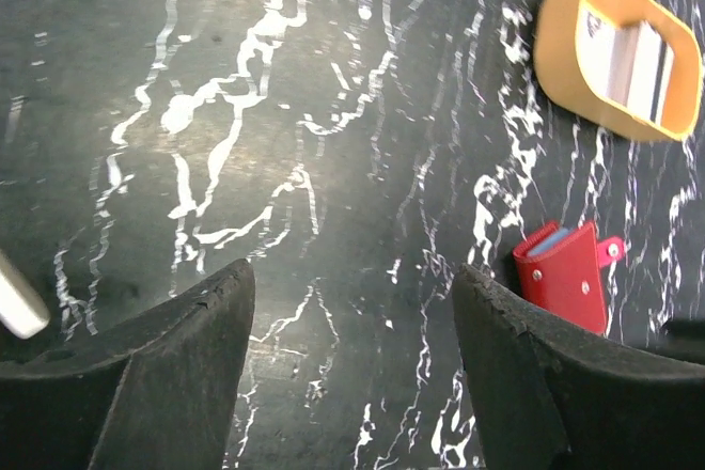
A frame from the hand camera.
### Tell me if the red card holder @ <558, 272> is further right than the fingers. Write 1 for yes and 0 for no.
1

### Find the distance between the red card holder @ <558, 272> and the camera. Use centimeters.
About 34.7 cm.

